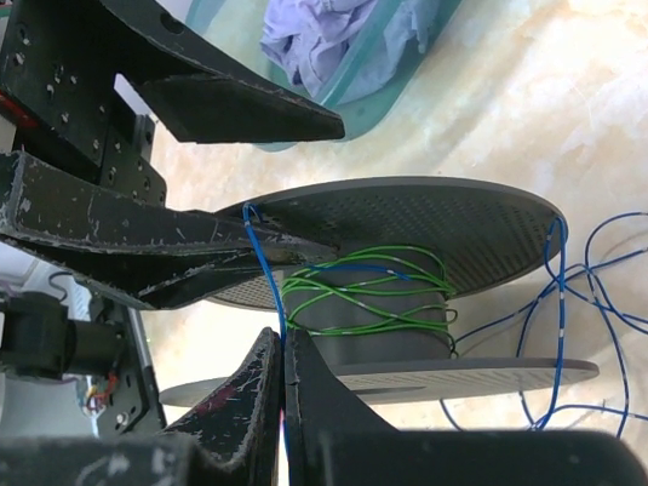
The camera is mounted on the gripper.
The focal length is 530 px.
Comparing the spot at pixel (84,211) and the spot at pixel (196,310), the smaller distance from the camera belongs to the spot at pixel (84,211).
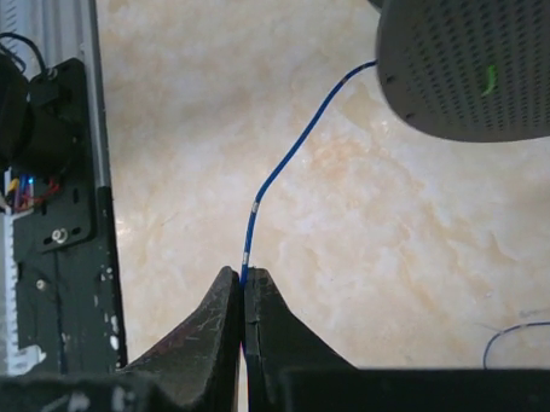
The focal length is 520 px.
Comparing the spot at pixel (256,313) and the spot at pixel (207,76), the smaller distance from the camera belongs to the spot at pixel (256,313).
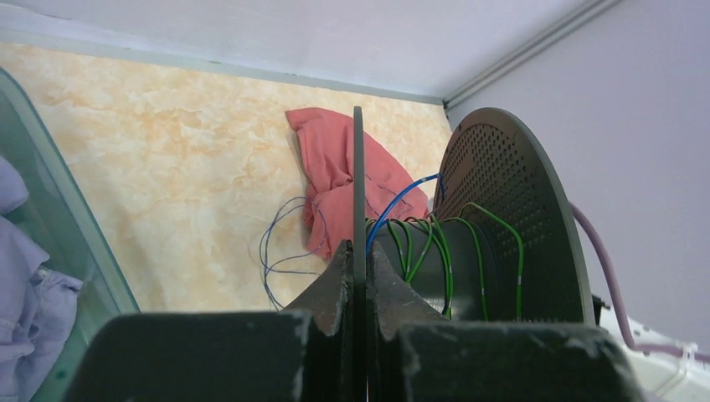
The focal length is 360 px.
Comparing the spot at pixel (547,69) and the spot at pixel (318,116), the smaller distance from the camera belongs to the spot at pixel (318,116).
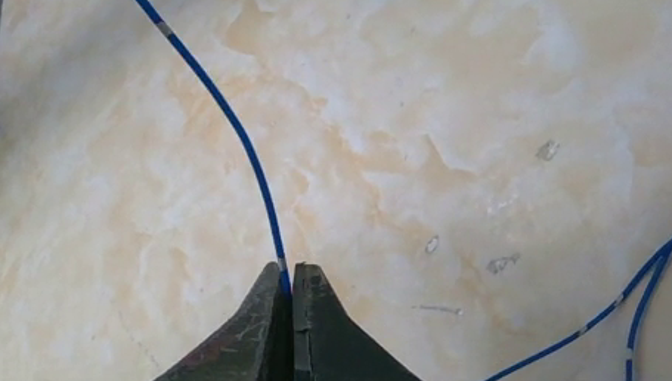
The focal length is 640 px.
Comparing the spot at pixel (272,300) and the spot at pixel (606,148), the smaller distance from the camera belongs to the spot at pixel (272,300).
